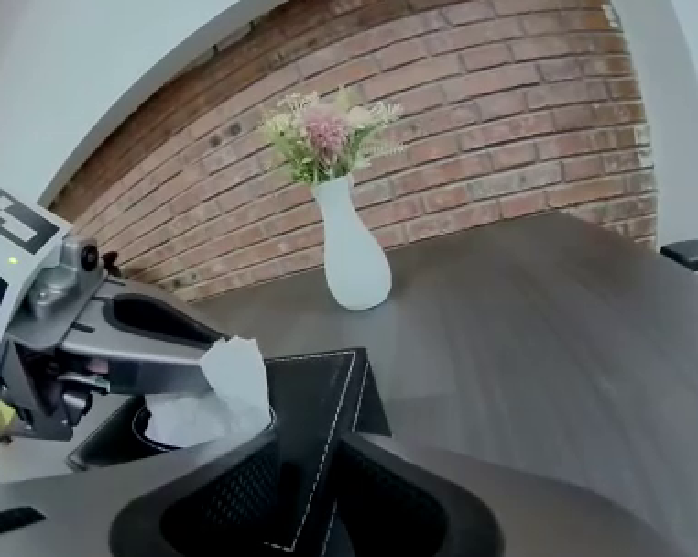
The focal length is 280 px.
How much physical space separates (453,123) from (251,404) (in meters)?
0.699

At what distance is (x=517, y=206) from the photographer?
637 mm

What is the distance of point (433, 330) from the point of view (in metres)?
0.338

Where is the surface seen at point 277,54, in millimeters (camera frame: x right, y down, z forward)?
(-165, -575, 587)

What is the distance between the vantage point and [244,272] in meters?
0.831

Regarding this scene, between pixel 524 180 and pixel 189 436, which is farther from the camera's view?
pixel 524 180

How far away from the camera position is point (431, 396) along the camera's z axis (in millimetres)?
242

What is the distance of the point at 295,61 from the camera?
59.1 cm

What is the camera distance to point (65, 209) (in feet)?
2.869

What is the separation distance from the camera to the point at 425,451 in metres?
0.082

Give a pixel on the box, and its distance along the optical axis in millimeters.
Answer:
[328,389], 137 millimeters

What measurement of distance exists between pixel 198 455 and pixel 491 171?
0.745 m

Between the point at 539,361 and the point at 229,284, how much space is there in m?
0.849

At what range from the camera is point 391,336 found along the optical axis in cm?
35.6

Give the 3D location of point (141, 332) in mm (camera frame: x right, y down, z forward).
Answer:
(-122, 31, 136)

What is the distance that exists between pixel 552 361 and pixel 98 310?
0.361 metres

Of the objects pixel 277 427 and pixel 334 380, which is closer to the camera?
pixel 277 427

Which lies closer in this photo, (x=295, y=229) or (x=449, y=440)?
(x=449, y=440)
